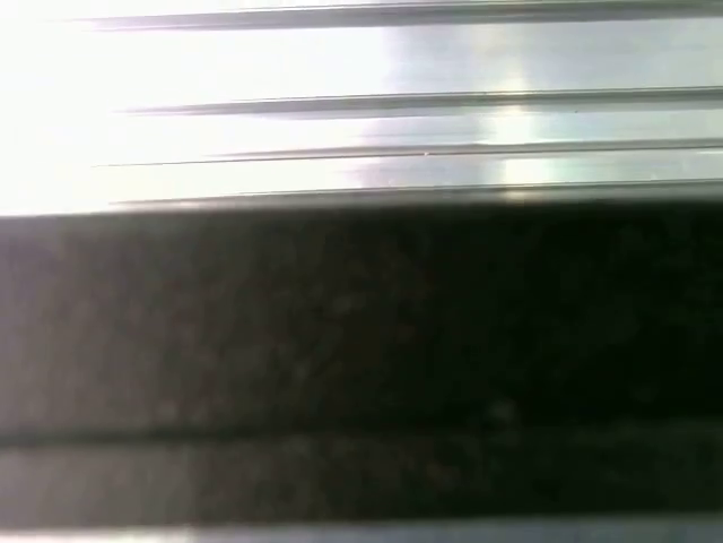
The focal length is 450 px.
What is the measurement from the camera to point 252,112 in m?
0.194

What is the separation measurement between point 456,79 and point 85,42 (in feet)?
0.530

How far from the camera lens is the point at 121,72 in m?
0.192

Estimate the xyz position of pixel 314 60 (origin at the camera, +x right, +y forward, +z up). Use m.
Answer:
(-0.019, 0.193, 0.093)

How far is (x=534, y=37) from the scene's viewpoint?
0.194m

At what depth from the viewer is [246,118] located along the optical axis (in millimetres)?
194

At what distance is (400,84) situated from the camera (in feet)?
0.636

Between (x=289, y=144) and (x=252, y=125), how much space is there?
0.018 meters

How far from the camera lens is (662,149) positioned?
0.644ft

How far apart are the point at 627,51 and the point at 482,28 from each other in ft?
0.212

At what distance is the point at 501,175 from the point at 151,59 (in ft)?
0.524

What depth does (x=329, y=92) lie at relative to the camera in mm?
194

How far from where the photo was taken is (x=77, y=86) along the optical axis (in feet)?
0.632

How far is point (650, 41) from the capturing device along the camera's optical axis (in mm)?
195

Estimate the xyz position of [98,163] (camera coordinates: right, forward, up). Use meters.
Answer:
(-0.114, 0.194, 0.049)

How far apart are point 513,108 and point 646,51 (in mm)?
64

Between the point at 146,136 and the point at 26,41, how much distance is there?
6.5cm

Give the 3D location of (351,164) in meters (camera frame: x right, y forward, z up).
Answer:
(-0.003, 0.195, 0.049)
